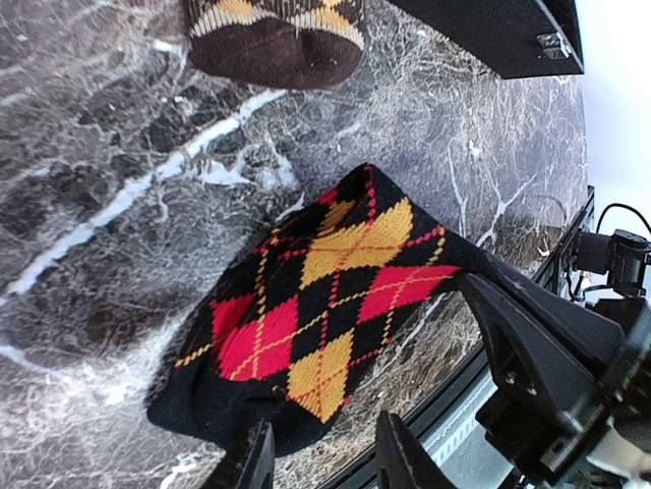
the surface at [327, 159]–the surface at [492, 197] distance (cm)	17
range to the surface at [492, 197] (cm)	26
depth reading for the surface at [299, 270] (cm)	14
the surface at [606, 252] depth (cm)	40
more distant: the surface at [167, 398] or the surface at [553, 160]	surface at [553, 160]
